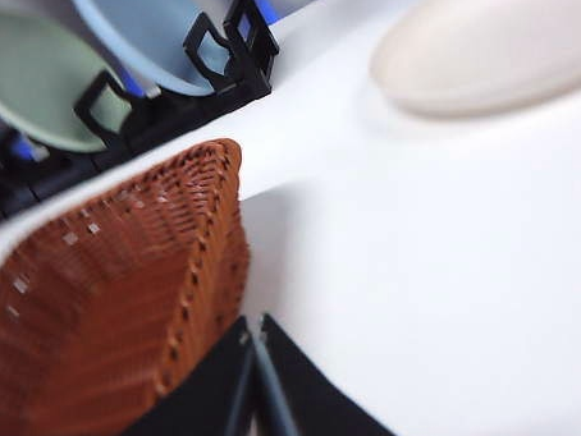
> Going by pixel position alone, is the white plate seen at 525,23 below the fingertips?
No.
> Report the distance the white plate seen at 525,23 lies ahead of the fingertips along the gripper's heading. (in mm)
~313 millimetres.
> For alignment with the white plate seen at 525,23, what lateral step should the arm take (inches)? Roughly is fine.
Right 7 inches.
